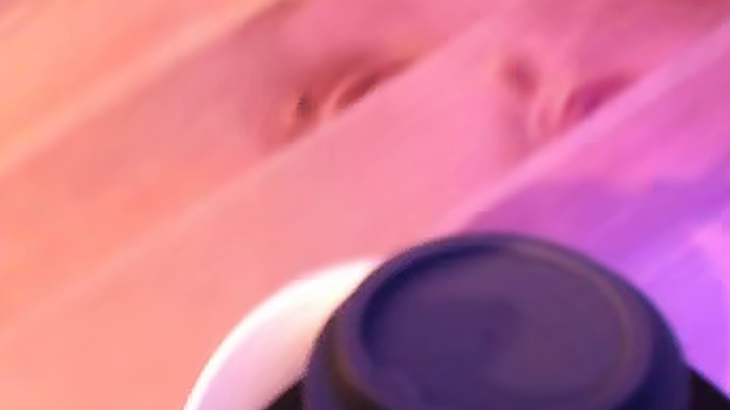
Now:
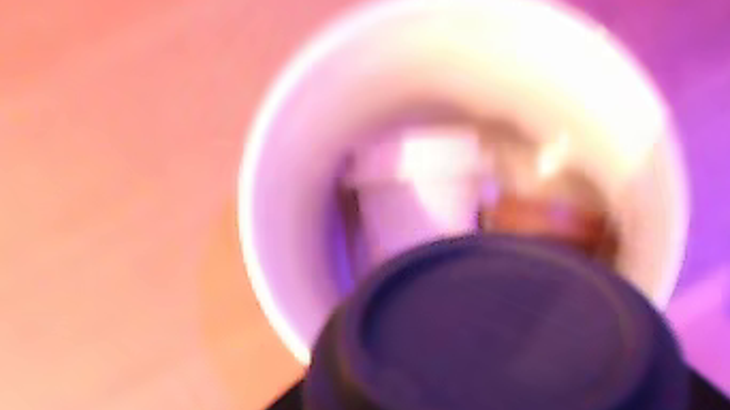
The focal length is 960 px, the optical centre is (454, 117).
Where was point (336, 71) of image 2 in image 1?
[258, 342]
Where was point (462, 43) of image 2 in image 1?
hidden
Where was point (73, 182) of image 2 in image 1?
out of view
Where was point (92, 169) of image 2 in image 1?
out of view
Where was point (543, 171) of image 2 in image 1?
hidden
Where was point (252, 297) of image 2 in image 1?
out of view
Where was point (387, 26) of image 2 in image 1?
[303, 297]
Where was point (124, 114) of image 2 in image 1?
[68, 362]
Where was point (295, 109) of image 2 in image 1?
[220, 386]
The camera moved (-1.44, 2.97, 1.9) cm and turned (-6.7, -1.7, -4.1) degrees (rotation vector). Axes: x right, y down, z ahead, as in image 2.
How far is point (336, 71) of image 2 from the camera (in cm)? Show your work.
In image 1: (258, 342)
Lens distortion: small
With the camera's turn undone = (258, 342) rotated by (6.7, 1.7, 4.1) degrees = (280, 212)
Disparity in y = 212 − 71 = 141 px
Pixels from centre = 212 − 117 = 95 px
Depth = (focal length × move down − pixels from centre × move ahead) ÷ disparity = (960 × 2.97 − 95 × 1.9) ÷ 141 = (2851.2 − 180.5) ÷ 141 = 2670.7 ÷ 141 = 18.9 cm
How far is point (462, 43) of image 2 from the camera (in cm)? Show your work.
In image 1: hidden, so can't triangulate
Depth by eye ≈ 20.1 cm
